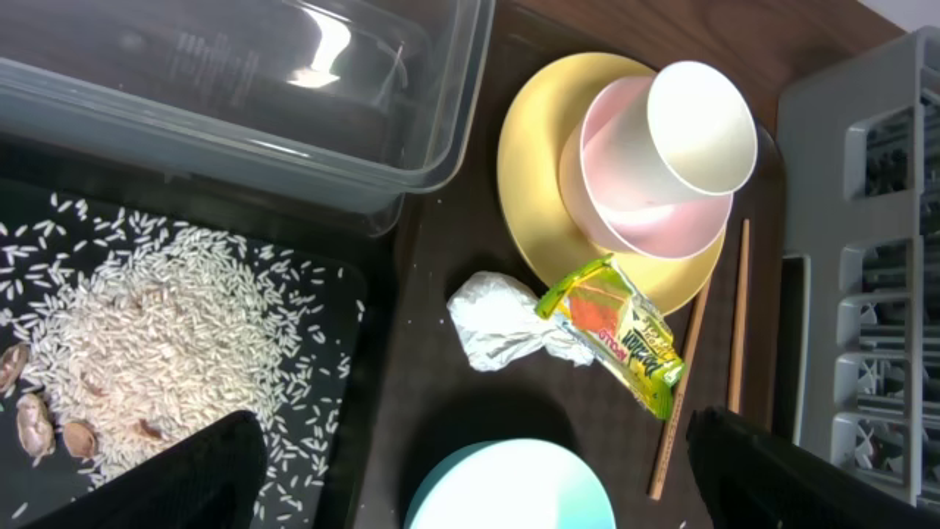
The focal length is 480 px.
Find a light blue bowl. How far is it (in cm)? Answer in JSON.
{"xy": [514, 484], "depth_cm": 27.4}
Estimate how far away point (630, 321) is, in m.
0.299
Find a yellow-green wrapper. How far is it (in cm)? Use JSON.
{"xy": [595, 303], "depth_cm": 27.9}
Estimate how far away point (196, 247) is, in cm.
24.3
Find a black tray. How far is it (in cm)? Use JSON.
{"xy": [40, 169], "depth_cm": 22.0}
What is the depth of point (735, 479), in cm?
8.1
